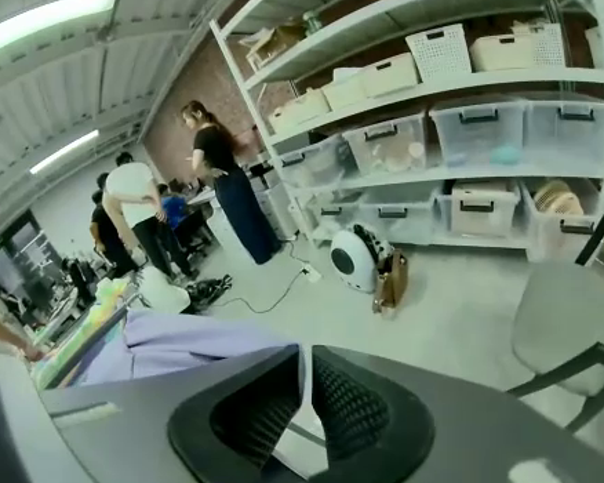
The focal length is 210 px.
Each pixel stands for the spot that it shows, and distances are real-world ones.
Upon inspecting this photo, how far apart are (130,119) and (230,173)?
3576 millimetres

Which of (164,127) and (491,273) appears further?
(164,127)

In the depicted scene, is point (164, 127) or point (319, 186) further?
point (164, 127)

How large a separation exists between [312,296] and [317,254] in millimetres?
478

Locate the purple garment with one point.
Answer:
(185, 340)

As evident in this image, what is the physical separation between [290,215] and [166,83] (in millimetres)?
2721

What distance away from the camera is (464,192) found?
887mm

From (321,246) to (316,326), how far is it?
0.840m

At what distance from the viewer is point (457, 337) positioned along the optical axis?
30.97 inches

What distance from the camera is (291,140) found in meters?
1.128

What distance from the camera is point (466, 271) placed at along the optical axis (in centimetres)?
104.4

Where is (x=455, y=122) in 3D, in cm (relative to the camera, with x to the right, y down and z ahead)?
(66.4, -52.0, 70.2)

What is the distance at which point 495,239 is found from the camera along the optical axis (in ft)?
2.934

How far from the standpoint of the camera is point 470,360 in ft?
2.203

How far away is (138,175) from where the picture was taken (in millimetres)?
1817

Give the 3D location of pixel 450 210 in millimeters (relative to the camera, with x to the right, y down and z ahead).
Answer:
(814, -173, 990)

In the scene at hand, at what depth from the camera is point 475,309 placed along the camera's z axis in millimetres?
842

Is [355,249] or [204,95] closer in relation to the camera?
[355,249]
